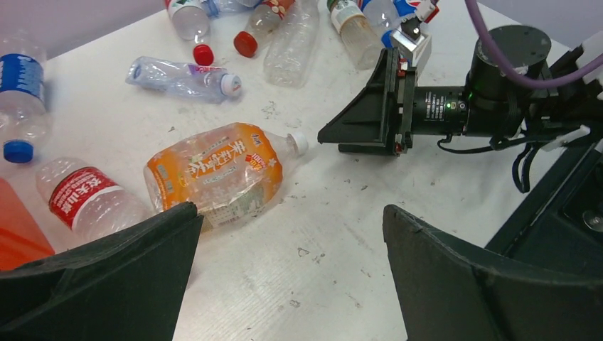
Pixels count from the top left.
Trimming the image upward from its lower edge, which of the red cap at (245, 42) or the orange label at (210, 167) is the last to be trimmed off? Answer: The red cap.
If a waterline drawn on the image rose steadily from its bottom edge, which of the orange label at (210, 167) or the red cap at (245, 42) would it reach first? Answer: The orange label.
